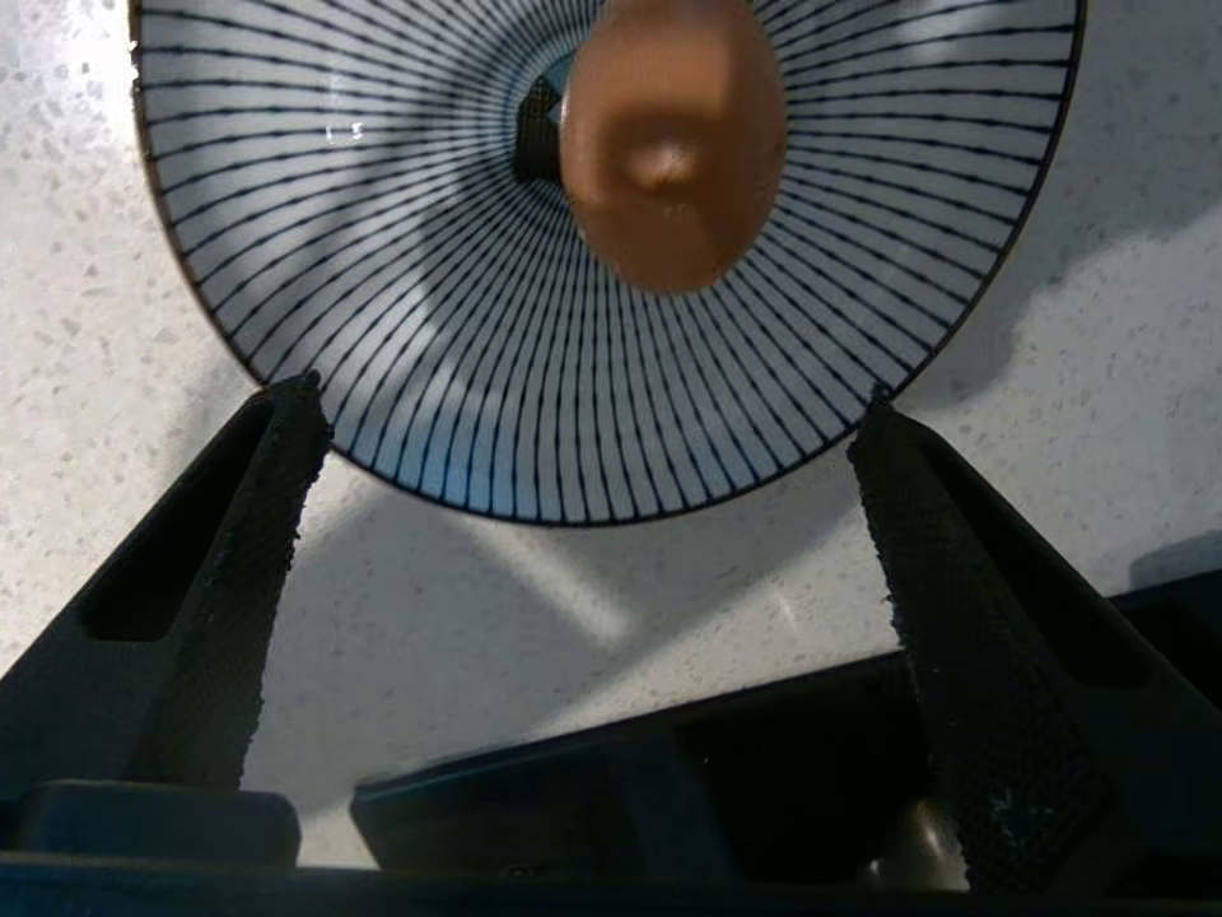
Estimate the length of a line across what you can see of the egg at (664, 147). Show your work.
Actual size ≈ 4.2 cm
Endpoints: (558, 147), (786, 147)
Size in pixels = 786 - 558 = 228 px
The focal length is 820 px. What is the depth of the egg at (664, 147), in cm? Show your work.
Depth = focal length · actual size / size in pixels = 820 · 4.2 / 228 = 15.1 cm
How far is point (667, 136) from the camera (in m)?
0.15
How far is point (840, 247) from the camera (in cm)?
19.6
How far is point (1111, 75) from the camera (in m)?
0.20
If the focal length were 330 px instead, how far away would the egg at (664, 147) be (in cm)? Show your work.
Depth = focal length · actual size / size in pixels = 330 · 4.2 / 228 = 6.1 cm
